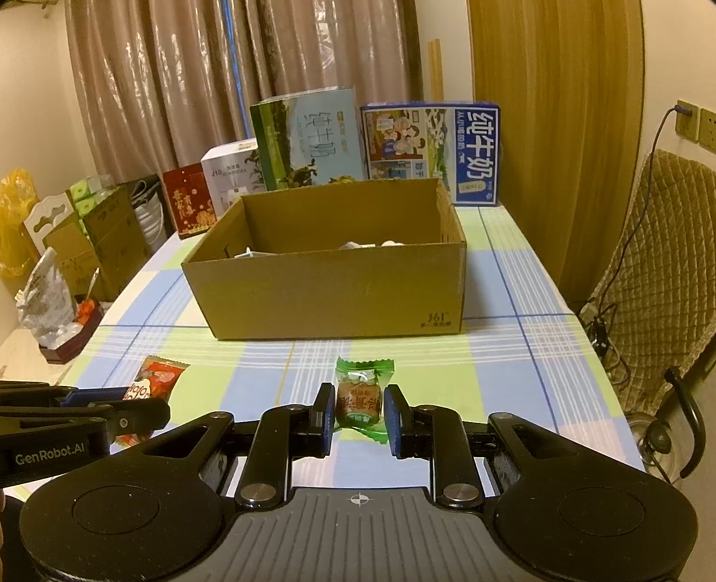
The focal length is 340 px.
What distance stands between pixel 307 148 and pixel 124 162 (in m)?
1.64

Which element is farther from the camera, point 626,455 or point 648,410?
point 648,410

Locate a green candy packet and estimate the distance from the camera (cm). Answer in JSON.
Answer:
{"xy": [362, 397], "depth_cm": 13.3}

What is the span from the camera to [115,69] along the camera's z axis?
121.5 centimetres

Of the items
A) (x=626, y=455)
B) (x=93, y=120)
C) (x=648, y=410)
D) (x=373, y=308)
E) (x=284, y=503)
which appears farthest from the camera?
(x=93, y=120)

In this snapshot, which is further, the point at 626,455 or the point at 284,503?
the point at 626,455

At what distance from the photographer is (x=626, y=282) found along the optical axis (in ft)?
2.37

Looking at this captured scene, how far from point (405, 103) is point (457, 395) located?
1.854 feet

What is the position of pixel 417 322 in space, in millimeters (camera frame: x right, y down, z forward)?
(72, 38, 413)

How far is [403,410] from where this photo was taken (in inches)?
4.03

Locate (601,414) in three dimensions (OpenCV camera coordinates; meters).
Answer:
(0.265, 0.130, 0.288)

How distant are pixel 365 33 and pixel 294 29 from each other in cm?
31.8

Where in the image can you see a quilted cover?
[660, 249]

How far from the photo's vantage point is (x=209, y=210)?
74.2cm

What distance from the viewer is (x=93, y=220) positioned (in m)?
1.02

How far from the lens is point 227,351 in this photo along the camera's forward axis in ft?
1.46

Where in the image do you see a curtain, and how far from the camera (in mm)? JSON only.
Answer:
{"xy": [198, 82], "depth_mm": 1327}

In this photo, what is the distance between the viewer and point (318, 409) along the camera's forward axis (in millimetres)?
99

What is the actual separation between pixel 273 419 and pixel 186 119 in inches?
70.96

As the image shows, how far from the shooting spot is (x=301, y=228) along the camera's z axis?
0.58 meters
